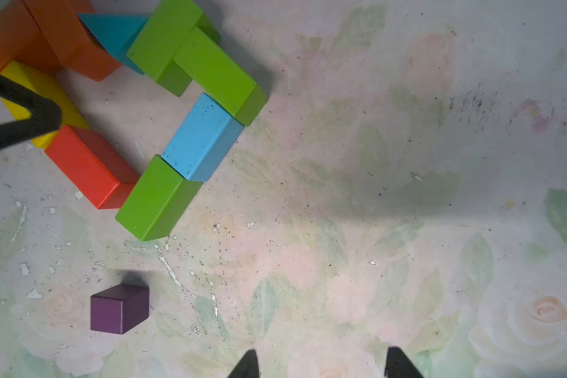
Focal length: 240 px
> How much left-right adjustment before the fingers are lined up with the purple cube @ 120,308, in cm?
left by 16.5
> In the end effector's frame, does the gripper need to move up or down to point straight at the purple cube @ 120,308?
down
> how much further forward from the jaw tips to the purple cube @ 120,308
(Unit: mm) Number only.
85
